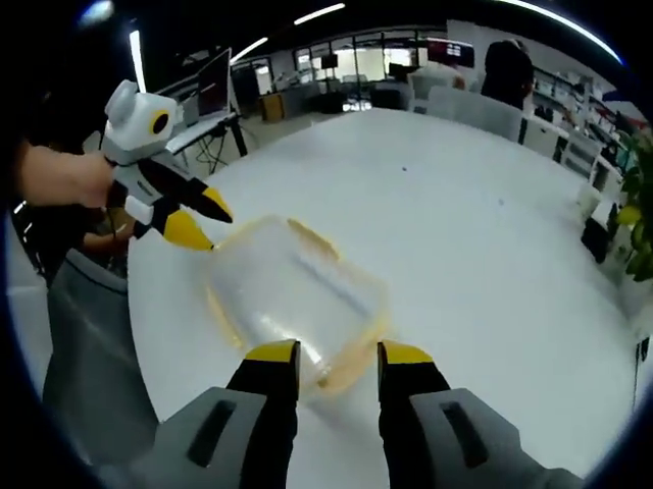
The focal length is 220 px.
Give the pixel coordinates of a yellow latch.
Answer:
(311, 240)

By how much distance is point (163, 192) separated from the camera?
180 millimetres

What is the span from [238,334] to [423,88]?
222.9cm

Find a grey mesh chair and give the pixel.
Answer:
(83, 346)

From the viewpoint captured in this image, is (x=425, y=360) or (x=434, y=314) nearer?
(x=425, y=360)

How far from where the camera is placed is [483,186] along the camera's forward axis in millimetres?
346

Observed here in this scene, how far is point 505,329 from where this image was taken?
0.547 feet

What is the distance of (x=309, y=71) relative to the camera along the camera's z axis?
4098 mm

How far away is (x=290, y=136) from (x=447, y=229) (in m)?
0.655

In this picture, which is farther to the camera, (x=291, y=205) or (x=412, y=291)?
(x=291, y=205)

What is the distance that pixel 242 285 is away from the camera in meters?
0.258

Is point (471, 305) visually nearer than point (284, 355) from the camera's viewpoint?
No

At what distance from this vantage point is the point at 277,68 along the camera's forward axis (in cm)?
398.4

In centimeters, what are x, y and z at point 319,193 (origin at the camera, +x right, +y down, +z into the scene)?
(-2.9, -9.9, 38.3)

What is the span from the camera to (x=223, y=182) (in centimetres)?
50.1

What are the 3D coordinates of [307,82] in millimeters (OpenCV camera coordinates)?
(-713, -4180, 4228)

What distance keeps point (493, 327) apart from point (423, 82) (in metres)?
2.144

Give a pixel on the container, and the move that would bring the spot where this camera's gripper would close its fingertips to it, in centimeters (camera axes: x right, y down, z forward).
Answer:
(291, 296), offset (-6.2, 0.1, 11.1)

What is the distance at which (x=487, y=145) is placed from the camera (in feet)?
1.685

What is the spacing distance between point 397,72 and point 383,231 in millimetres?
5293
